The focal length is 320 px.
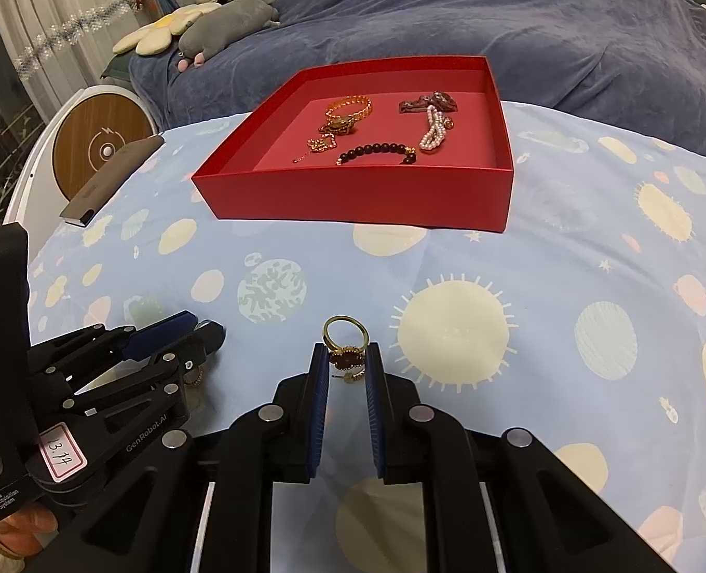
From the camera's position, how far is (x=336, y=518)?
12.2 centimetres

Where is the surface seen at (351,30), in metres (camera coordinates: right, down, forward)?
(0.000, -0.690, 0.662)

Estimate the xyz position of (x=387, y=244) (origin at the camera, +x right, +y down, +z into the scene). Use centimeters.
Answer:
(2.3, -2.8, 21.0)

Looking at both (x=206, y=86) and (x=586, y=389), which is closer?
(x=586, y=389)

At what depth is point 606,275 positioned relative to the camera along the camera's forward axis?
15.6 centimetres

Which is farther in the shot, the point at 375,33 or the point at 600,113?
the point at 375,33

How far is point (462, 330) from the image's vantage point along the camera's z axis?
16.4 centimetres

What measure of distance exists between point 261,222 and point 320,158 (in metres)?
0.09

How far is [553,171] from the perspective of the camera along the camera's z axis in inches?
8.38

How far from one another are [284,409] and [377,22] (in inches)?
37.55

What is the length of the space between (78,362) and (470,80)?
1.469 feet

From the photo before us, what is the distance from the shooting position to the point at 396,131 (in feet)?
0.95

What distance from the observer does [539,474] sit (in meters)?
0.06

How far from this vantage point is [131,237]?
11.58 inches

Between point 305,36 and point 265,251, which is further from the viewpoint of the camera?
point 305,36

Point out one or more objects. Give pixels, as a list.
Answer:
- gold ring [345,343]
- pink-edged label [62,458]

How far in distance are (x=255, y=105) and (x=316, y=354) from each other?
3.158 ft

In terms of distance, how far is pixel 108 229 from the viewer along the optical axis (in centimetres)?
32.4
